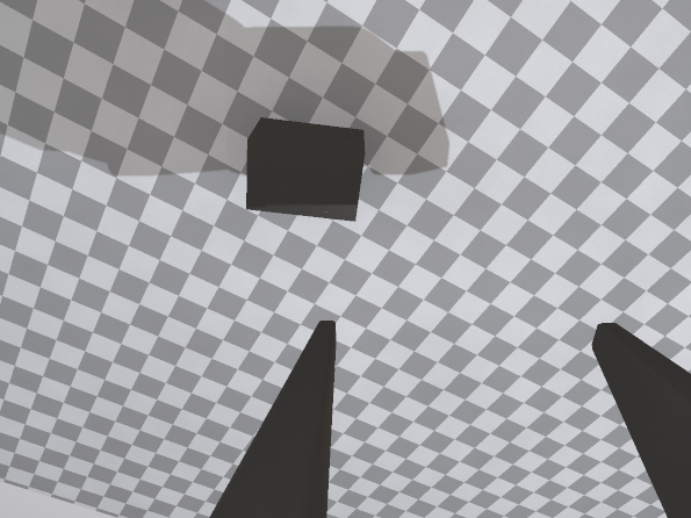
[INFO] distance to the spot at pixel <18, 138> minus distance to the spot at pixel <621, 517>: -12.3 centimetres.
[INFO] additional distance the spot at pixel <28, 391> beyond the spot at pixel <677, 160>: 7.3 centimetres.
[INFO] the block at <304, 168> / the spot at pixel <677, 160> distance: 15.0 centimetres.
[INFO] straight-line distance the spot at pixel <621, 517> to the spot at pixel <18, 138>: 39.6 centimetres.
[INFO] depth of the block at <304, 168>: 17.0 centimetres.
